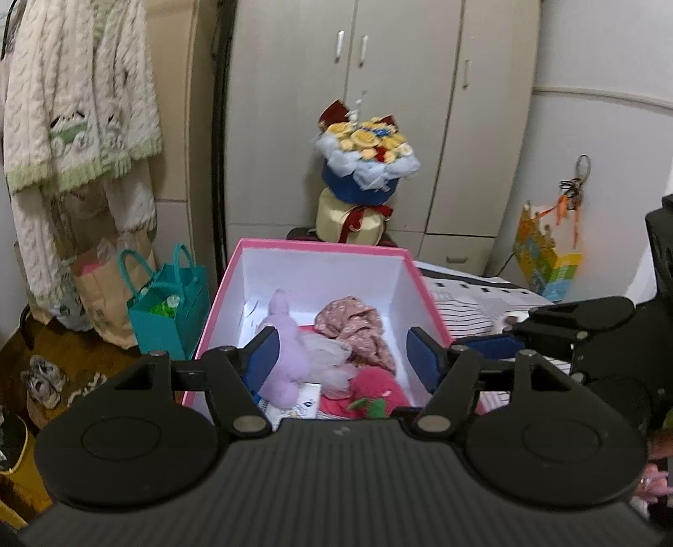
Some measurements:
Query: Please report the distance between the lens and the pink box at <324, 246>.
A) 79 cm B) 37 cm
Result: B
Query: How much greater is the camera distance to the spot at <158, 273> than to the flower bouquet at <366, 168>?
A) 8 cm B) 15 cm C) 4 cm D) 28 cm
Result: D
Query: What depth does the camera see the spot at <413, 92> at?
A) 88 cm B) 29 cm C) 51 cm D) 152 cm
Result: A
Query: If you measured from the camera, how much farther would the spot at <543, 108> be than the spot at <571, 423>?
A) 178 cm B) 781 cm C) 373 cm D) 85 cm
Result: D
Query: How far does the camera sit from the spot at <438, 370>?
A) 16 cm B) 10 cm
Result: B
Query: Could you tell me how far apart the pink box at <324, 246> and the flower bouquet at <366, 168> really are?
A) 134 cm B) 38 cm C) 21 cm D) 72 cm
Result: B
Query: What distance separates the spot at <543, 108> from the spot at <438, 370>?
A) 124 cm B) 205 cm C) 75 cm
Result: A
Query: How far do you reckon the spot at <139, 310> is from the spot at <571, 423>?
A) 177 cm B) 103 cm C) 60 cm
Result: B
